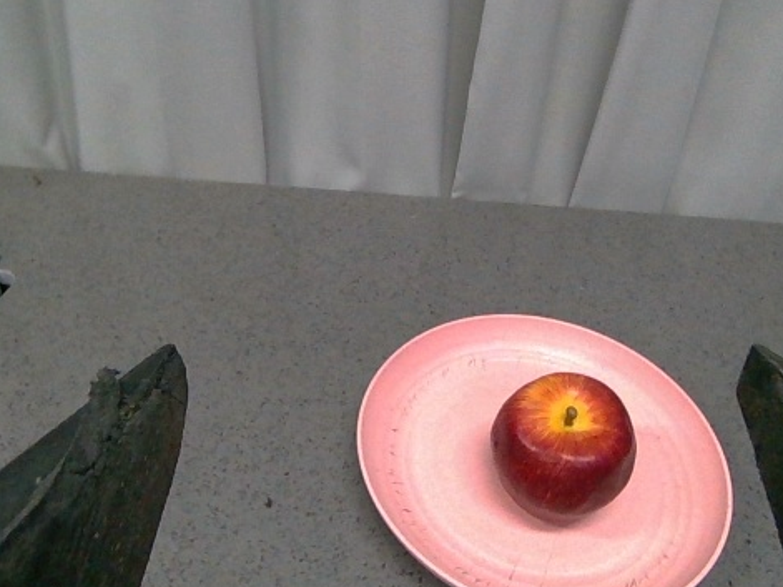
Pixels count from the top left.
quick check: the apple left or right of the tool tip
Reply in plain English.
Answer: Looks like right.
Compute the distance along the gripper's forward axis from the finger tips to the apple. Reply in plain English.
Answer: The apple is 17.8 cm ahead.
